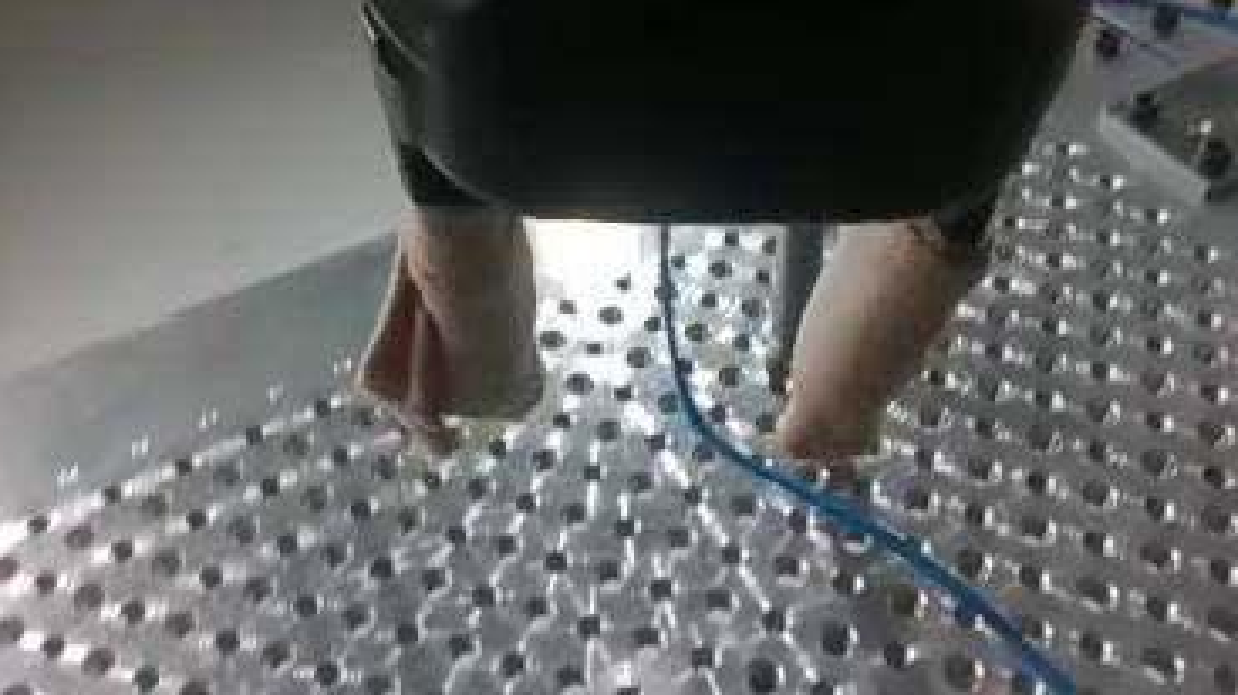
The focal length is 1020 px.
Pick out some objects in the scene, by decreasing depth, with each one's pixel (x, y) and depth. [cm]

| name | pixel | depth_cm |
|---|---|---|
| black bolt | [1165, 18] | 39.9 |
| black bolt | [1145, 109] | 35.3 |
| black bolt | [1212, 156] | 33.4 |

